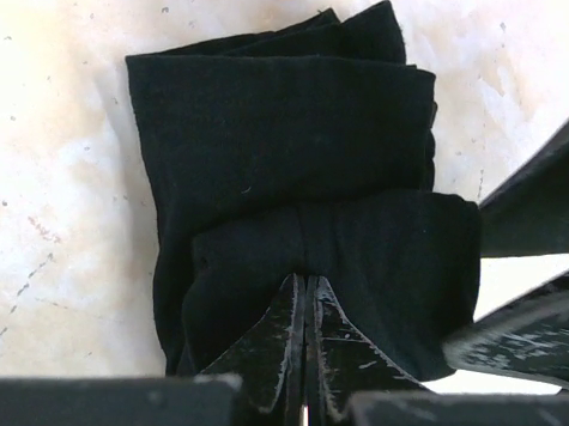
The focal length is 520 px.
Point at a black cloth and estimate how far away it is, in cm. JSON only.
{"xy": [284, 115], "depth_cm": 14.8}
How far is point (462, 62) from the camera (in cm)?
21.0
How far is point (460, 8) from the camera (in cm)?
21.0
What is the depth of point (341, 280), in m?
0.14
